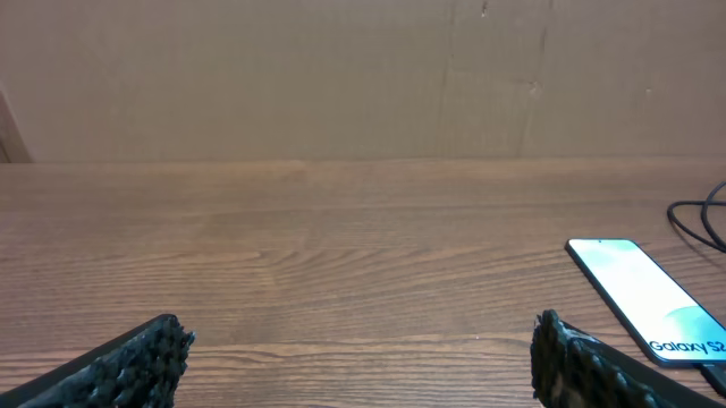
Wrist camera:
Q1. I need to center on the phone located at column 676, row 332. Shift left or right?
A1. Going by the photo, right.

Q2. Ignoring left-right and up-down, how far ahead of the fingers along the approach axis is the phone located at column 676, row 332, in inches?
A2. Close to 6.0 in.

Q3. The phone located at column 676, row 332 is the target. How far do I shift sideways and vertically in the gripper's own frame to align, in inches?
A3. It's 10.1 in to the right and 6.0 in down.

